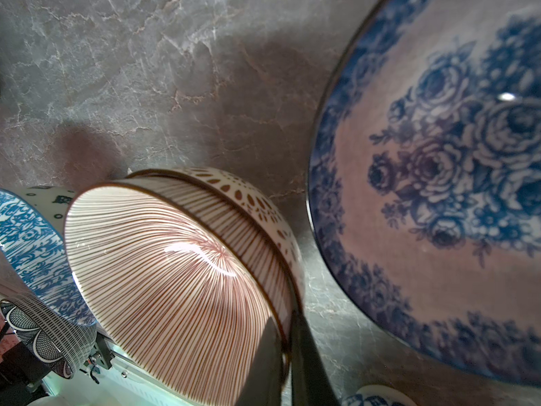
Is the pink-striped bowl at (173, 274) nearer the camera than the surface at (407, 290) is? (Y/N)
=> N
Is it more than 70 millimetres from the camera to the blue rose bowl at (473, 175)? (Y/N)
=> Y
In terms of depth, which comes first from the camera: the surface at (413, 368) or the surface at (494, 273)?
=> surface at (494, 273)
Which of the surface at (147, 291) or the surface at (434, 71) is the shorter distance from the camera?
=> surface at (434, 71)
